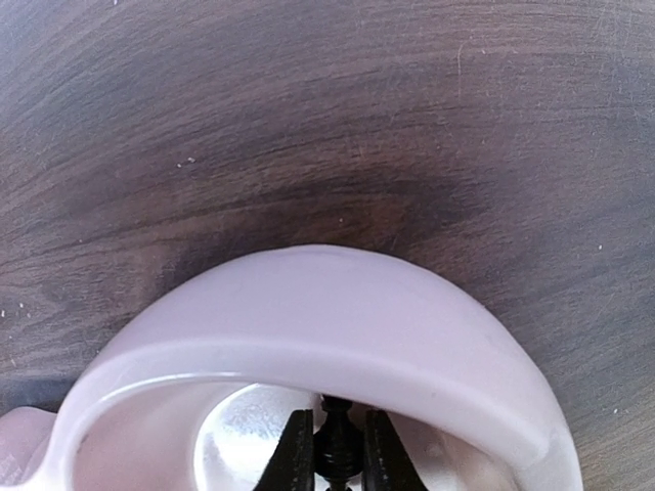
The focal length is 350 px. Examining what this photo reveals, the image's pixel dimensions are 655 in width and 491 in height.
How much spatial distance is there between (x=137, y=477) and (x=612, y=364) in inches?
6.18

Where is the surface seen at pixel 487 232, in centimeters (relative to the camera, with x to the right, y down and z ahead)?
(4.5, -0.3, 9.5)

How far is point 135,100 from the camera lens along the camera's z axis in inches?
4.29

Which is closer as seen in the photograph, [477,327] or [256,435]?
[477,327]

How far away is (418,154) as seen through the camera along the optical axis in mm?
98

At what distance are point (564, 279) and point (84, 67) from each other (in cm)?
20.5

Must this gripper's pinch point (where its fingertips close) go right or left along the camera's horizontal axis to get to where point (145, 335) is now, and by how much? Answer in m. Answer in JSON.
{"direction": "left", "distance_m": 0.035}

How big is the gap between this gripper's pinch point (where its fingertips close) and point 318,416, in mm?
7

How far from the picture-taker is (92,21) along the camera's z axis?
0.114 metres

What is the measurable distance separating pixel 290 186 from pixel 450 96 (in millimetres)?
57

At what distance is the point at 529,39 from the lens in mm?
94

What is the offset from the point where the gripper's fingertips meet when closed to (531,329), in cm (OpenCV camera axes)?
(6.0, -2.8, 0.1)

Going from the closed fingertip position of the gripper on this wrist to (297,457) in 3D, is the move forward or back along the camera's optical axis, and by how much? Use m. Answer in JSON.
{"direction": "back", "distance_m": 0.027}

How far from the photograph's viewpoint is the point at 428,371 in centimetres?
4.8

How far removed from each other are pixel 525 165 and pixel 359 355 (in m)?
0.082

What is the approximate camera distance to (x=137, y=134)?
4.26 inches

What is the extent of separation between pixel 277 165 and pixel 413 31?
0.064 meters

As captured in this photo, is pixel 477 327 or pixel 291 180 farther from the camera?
pixel 291 180

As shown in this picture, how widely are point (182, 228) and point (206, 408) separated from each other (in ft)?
0.190

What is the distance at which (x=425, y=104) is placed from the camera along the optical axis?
0.098 metres

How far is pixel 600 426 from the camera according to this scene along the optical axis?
3.46 inches

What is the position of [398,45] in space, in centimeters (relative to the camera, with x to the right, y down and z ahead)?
(2.1, -6.4, 9.9)

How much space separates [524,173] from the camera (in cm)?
9.4

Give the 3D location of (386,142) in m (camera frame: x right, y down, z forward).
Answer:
(0.016, -0.030, 0.099)
